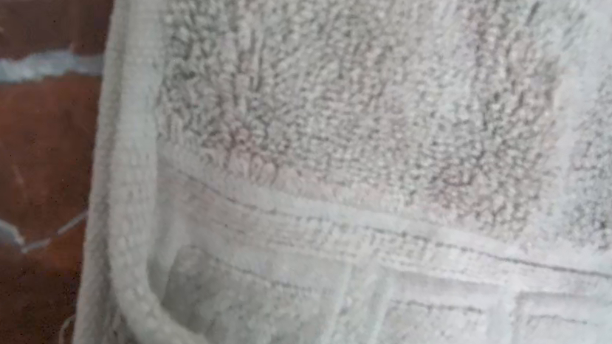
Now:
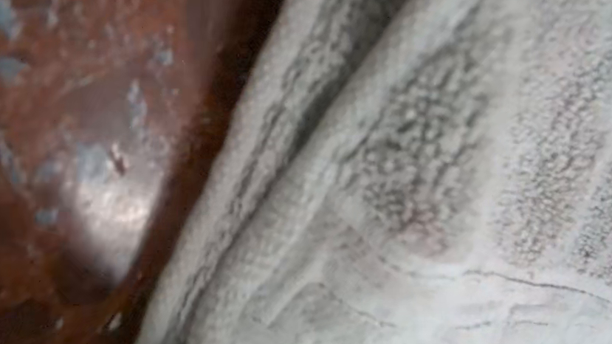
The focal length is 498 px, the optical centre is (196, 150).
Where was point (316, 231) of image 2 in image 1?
moved
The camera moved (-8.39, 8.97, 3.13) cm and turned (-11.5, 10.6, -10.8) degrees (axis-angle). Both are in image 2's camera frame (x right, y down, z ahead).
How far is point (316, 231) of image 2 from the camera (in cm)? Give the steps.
Match in image 1: it moved, so can't triangulate
Depth by eye: about 9.0 cm
